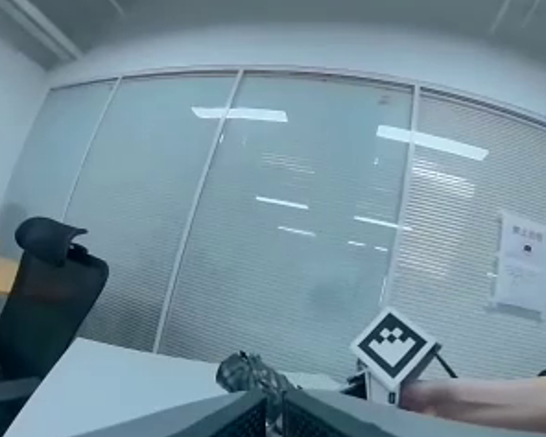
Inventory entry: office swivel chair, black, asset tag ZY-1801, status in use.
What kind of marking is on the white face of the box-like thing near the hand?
A black-and-white square fiducial-style marker
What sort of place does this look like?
An office room with glass partitions
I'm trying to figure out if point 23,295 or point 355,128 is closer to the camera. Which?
point 23,295
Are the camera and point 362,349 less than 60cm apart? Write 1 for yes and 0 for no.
1
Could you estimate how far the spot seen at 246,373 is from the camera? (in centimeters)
31.4
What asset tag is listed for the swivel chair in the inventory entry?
The asset tag listed for the swivel chair is ZY-1801.
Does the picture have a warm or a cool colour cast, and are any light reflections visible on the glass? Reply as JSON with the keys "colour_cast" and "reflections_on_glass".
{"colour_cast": "cool", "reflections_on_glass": true}
